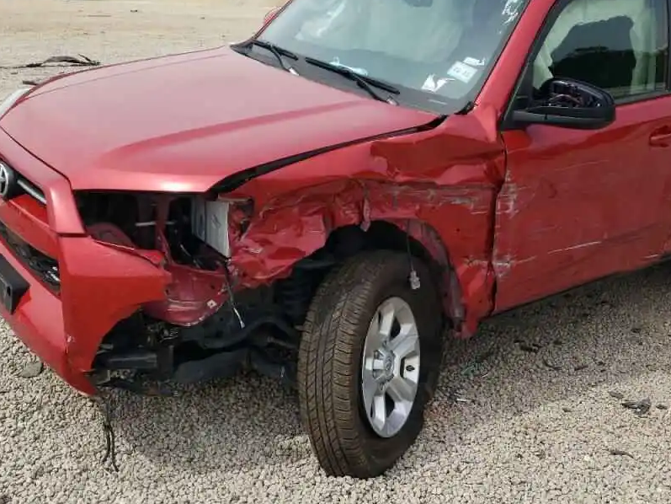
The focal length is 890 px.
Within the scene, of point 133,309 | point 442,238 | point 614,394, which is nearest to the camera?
point 133,309

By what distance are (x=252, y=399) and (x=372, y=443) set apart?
75 cm

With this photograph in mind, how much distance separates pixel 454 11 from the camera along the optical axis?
389 cm

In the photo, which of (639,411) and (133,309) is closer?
(133,309)

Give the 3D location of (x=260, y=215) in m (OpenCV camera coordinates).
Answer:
(-0.25, -0.12, 2.96)

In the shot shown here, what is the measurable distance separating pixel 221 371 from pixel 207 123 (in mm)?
894

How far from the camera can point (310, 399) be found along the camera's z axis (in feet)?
10.6

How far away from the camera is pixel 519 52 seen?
11.8ft

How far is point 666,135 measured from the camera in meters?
4.13

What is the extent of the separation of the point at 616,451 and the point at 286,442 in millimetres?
1354

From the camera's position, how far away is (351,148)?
10.1ft

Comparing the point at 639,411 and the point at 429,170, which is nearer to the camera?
the point at 429,170

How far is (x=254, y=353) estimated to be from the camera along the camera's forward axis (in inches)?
132

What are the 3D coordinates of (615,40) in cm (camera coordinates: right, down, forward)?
(130, -98, 400)

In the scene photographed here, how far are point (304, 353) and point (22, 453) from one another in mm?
1179

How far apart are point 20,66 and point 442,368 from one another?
10663 mm

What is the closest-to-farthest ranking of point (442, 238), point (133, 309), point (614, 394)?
1. point (133, 309)
2. point (442, 238)
3. point (614, 394)

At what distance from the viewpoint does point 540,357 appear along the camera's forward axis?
14.5 ft

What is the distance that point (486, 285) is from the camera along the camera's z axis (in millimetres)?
3674

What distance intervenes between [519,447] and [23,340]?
1.97m

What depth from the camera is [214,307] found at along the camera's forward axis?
119 inches

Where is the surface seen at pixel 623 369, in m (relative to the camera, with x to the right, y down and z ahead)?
(1.42, 0.58, 4.34)

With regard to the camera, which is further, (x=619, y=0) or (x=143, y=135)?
(x=619, y=0)
